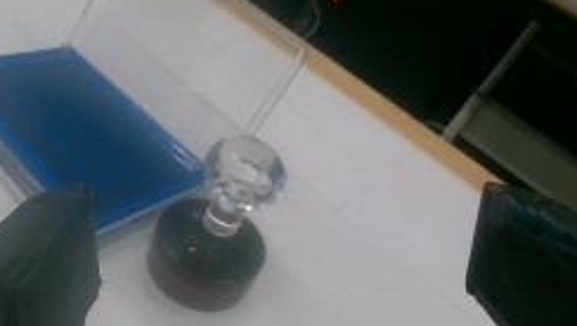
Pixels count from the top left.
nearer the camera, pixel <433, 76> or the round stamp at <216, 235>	the round stamp at <216, 235>
